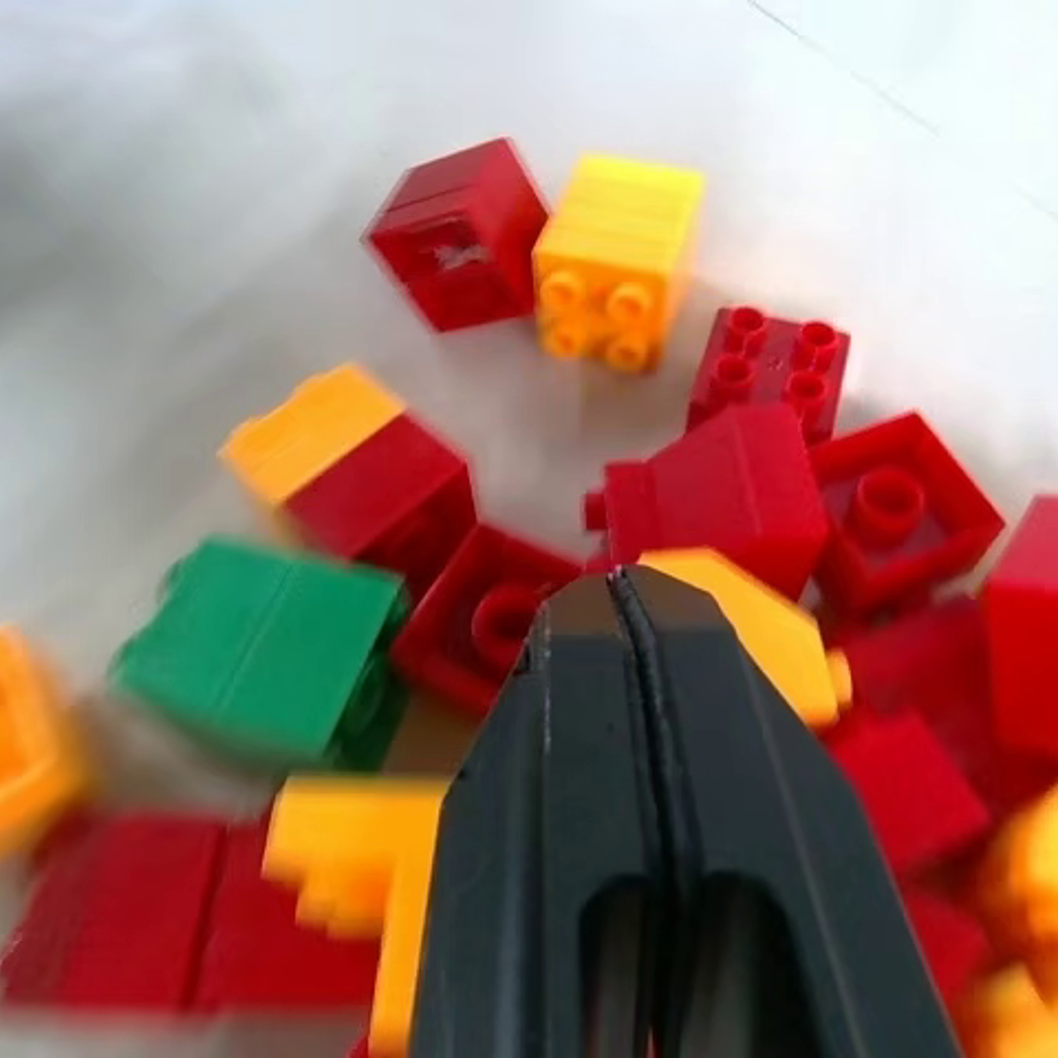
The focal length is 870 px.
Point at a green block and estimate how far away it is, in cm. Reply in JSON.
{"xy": [265, 644], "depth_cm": 12.7}
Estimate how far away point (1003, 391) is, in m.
0.197
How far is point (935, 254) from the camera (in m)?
0.223
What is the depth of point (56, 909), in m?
0.115
